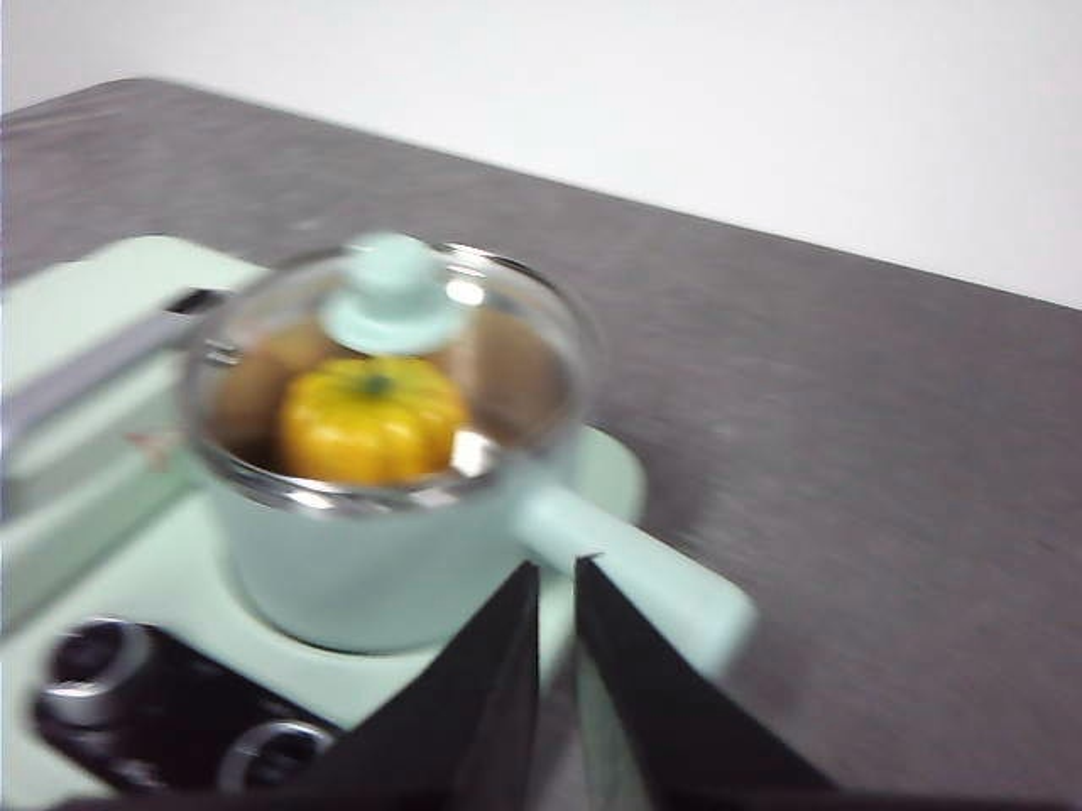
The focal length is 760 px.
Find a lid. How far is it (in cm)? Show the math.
Location: (393, 355)
Edges: (179, 391), (596, 350)
Size in the image = sqrt((596 - 179)^2 + (391 - 350)^2) = 419 px
Actual size ≈ 15.4 cm
Distance = focal length * actual size / size in the image = 760 * 15.4 / 419 = 27.9 cm
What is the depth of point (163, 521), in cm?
33.6
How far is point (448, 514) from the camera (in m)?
0.248
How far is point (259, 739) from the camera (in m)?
0.246
